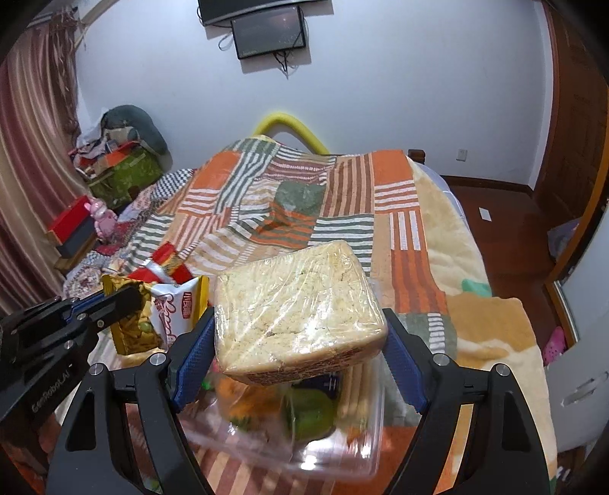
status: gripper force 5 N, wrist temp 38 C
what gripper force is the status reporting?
5 N

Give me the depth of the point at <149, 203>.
Estimated at 94.0cm.

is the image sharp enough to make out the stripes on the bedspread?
Yes, the striped patches on the bedspread are clear enough to make out.

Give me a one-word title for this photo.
Grasp

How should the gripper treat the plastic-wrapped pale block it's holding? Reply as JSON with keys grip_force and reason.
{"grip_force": "low", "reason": "it looks crumbly and could break if squeezed hard"}

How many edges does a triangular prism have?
A triangular prism has nine edges.

